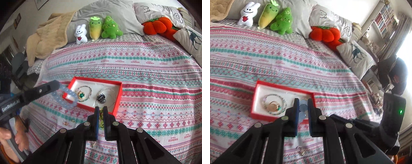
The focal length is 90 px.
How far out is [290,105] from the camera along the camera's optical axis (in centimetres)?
23.7

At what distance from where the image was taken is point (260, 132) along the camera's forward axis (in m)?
0.06

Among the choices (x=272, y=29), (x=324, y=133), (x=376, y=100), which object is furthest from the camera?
(x=376, y=100)

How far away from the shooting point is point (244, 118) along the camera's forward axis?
0.520 feet

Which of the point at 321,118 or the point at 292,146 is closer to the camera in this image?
the point at 321,118

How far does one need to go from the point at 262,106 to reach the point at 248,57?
219mm

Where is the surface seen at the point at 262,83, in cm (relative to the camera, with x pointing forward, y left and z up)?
(20.9, 13.0, -0.6)

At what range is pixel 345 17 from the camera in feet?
3.20

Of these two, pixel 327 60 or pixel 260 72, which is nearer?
pixel 260 72

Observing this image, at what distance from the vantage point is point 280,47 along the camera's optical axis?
0.37 m

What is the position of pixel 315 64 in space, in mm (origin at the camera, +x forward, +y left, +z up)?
(464, -23, 91)

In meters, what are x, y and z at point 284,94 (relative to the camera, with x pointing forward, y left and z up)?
(0.243, 0.077, -0.035)

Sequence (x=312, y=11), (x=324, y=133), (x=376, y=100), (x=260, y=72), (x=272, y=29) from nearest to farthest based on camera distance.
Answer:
(x=324, y=133)
(x=260, y=72)
(x=272, y=29)
(x=376, y=100)
(x=312, y=11)

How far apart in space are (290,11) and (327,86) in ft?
1.87

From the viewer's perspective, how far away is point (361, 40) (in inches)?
49.65

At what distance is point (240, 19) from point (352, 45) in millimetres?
1029

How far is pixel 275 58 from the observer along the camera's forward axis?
0.34 metres

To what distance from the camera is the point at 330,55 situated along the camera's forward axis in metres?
0.55

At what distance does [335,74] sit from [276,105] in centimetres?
40.7

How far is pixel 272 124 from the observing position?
0.07 m

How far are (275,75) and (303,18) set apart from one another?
1.903ft

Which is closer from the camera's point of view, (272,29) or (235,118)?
(235,118)

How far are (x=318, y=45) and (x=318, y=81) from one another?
0.44m
